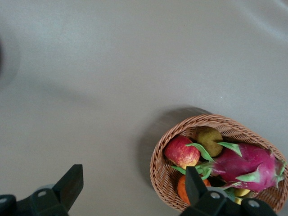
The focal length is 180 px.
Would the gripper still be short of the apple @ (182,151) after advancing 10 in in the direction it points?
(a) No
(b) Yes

(a)

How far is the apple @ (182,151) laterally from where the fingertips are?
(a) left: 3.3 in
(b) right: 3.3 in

(b)

